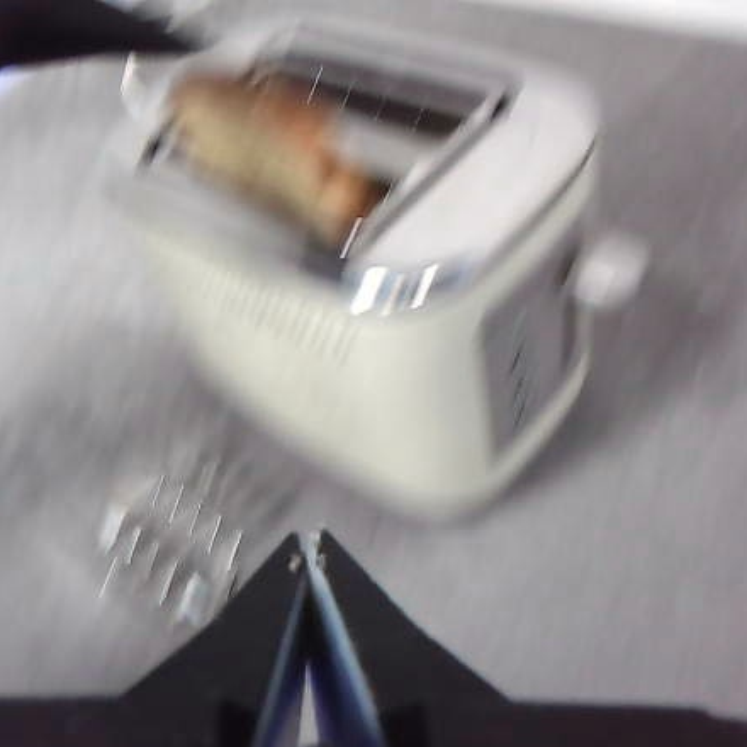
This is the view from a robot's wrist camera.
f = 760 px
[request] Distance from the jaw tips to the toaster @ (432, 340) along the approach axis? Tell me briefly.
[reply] Still 19.8 centimeters.
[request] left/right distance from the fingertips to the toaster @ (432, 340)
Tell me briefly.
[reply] Just about 5.0 centimeters to the right.
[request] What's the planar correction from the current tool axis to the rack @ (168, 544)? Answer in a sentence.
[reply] You'd move 8.6 centimeters to the left and 17.8 centimeters down.
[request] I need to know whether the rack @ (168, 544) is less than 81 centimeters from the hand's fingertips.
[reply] yes
